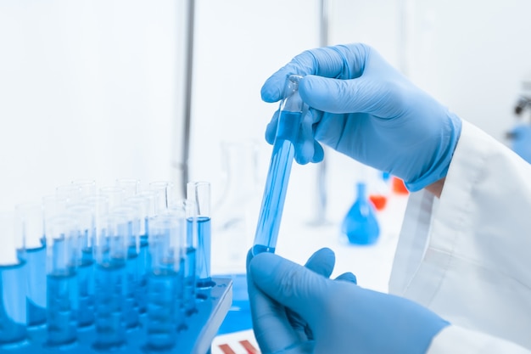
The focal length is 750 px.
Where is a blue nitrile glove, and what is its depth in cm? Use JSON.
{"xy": [368, 114], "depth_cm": 64.8}
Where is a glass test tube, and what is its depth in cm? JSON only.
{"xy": [280, 168], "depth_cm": 54.0}
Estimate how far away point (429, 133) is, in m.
0.633
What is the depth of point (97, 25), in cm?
69.2
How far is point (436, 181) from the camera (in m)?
0.670
